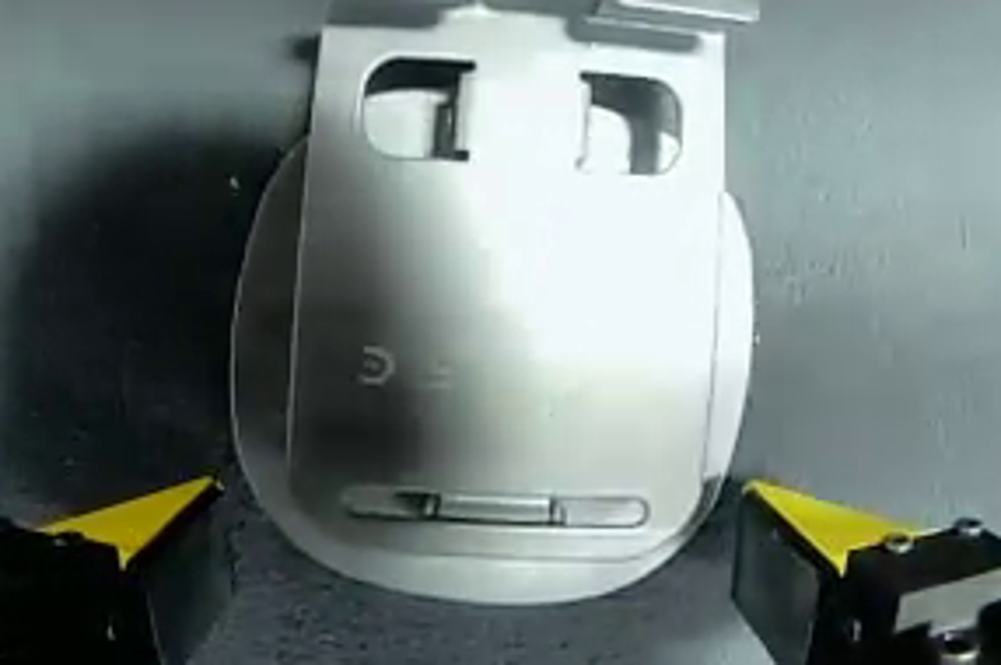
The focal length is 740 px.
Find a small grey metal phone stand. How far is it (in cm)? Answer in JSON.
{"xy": [491, 337], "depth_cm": 9.9}
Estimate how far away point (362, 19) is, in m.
0.099
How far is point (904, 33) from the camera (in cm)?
12.3
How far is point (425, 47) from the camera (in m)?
0.101
